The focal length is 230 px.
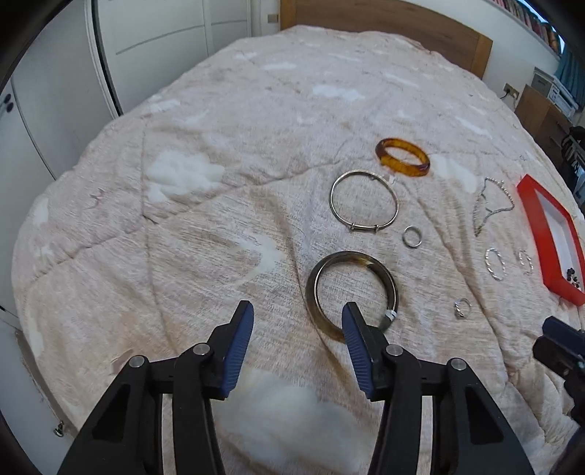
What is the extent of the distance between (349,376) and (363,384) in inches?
2.99

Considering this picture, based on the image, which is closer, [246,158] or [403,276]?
[403,276]

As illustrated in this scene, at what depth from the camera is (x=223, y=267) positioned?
0.17m

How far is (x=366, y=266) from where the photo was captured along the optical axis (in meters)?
0.18

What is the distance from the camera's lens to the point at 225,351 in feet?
0.25

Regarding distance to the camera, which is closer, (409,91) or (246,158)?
(246,158)

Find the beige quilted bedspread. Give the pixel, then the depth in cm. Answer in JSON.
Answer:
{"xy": [219, 219], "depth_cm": 19.4}

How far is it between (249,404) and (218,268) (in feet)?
0.35

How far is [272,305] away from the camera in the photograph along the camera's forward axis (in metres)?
0.16

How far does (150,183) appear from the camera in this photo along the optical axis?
21.6 centimetres

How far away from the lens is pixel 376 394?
0.06m

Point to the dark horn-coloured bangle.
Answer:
(352, 294)

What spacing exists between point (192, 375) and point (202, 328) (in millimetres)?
98

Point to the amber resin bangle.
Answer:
(402, 157)

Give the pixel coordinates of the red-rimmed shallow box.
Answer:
(541, 234)

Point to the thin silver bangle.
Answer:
(364, 206)

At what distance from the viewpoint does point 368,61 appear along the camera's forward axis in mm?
587

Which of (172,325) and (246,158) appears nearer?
(172,325)

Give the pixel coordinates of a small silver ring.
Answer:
(412, 236)

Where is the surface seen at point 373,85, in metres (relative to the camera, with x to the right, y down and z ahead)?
(0.181, -0.388, 0.408)

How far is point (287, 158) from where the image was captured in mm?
229

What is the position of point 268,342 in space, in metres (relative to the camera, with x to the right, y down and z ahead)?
(-0.020, 0.066, 0.149)

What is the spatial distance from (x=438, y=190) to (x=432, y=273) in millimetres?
107
